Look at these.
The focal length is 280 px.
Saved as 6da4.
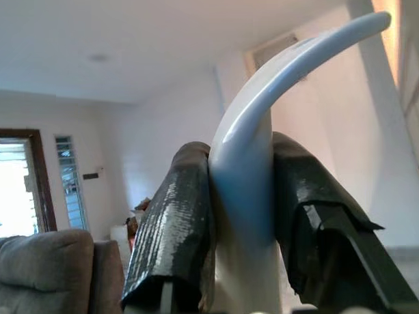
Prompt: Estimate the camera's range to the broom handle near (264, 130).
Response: Approximately 0.070 m.

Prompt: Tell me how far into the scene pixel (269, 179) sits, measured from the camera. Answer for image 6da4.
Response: Approximately 0.073 m.

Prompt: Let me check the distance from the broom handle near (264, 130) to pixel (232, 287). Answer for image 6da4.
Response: Approximately 0.048 m.

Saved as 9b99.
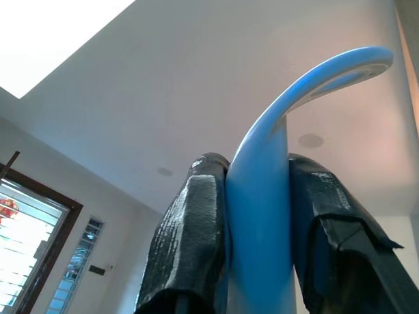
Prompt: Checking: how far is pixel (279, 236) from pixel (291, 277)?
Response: Approximately 0.013 m.

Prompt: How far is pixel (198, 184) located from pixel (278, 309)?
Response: Approximately 0.042 m.

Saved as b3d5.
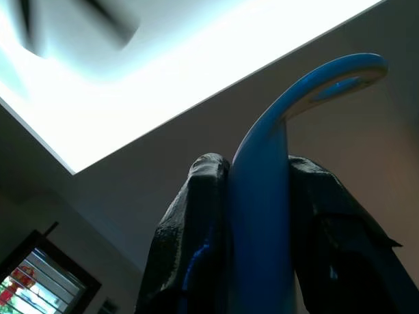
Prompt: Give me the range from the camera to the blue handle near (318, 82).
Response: Approximately 0.075 m.

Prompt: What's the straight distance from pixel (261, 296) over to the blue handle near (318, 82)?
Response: Approximately 0.059 m.

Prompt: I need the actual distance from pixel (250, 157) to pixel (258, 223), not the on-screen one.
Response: Approximately 0.018 m.

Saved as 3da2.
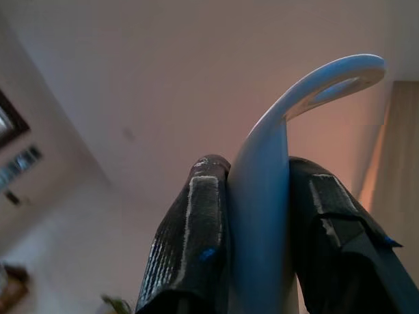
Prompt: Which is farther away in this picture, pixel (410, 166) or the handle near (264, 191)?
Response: Pixel (410, 166).

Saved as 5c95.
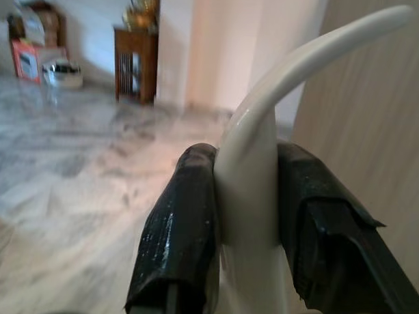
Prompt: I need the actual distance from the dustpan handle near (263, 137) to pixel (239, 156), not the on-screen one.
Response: Approximately 0.008 m.

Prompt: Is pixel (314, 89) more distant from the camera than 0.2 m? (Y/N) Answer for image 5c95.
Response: Y.

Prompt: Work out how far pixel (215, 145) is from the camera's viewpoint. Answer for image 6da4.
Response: Approximately 0.075 m.

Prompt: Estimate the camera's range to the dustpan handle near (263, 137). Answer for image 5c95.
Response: Approximately 0.070 m.

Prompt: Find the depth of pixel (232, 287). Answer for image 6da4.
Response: Approximately 0.083 m.

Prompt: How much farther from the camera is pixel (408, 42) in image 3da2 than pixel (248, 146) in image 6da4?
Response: 0.759 m.

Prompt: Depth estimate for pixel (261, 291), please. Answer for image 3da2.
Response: Approximately 0.074 m.

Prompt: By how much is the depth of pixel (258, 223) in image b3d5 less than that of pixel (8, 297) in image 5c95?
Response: 0.788 m.

